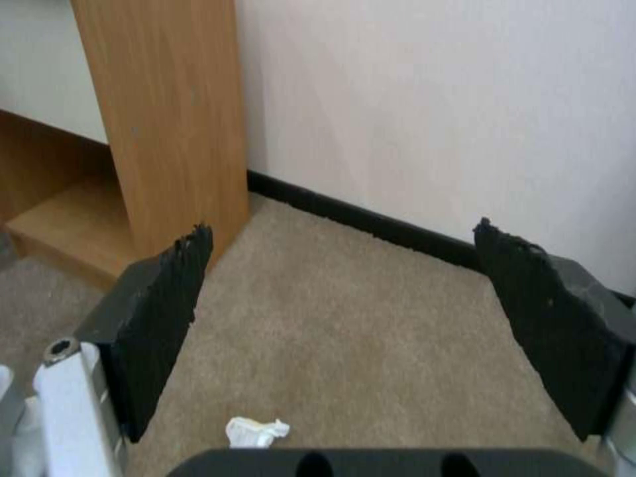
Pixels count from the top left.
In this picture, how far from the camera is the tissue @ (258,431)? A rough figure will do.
47 centimeters from the camera.
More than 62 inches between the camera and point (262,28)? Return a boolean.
False
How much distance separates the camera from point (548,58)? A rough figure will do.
It's 51 centimeters away.
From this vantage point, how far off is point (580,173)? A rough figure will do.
56 centimeters or so.
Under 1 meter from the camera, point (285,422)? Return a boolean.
True
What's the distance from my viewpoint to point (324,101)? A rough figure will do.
Roughly 71 centimeters from the viewpoint.
